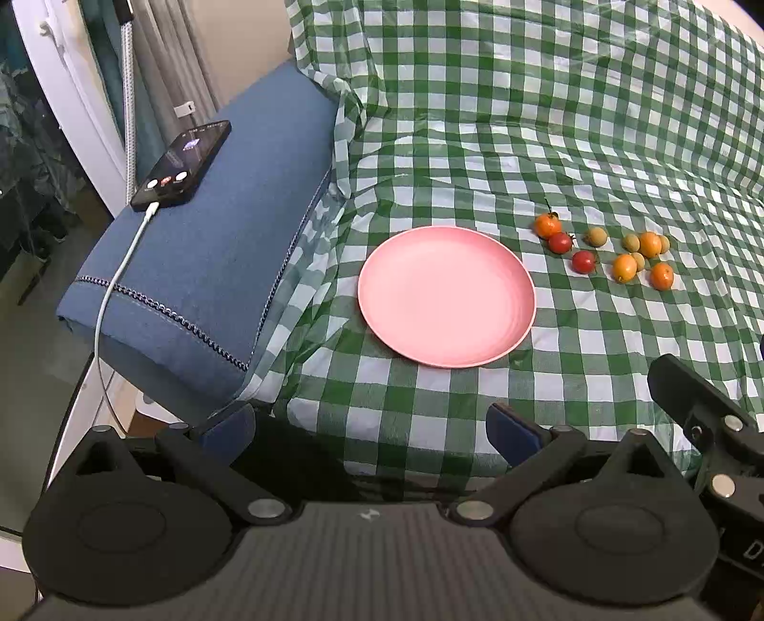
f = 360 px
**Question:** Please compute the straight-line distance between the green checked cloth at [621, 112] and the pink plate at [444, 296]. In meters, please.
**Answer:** Just about 0.601 metres.

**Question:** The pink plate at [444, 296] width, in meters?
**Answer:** Around 0.196 metres across.

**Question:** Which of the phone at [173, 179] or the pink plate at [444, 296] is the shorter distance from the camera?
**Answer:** The phone, it seems.

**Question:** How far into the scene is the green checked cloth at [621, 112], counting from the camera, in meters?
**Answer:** I'd estimate 0.503 metres.

